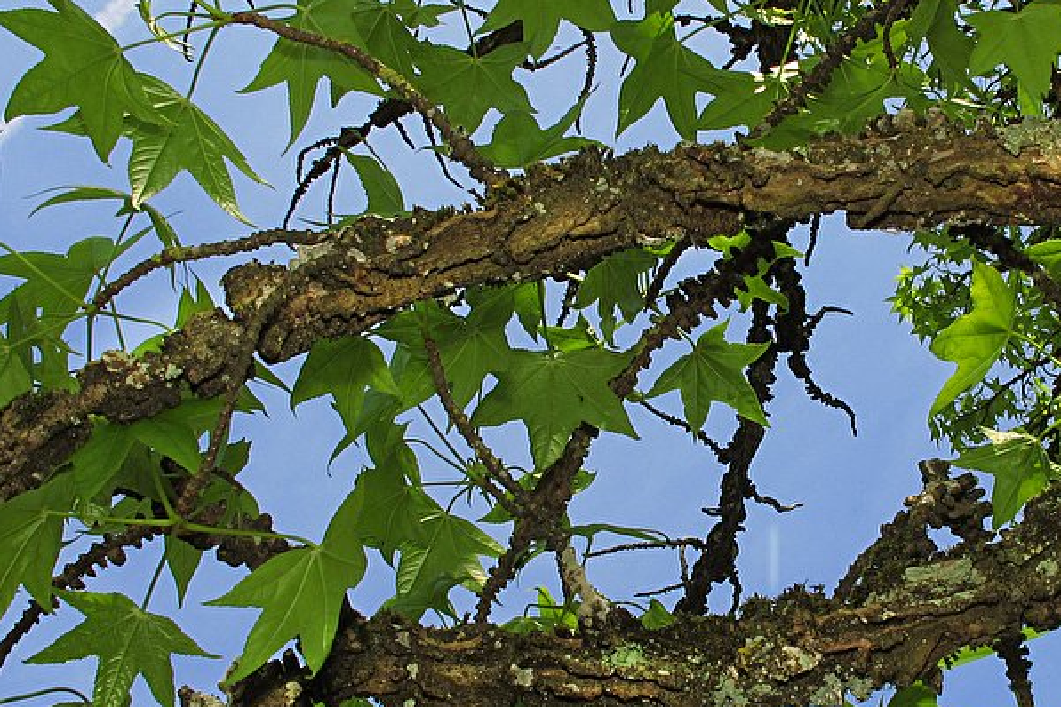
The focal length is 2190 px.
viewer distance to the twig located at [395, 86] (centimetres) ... 138
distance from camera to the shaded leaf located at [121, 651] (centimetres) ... 141
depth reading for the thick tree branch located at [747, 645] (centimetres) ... 142
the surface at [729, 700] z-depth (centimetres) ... 140
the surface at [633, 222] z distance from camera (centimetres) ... 140
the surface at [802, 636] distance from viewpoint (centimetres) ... 142
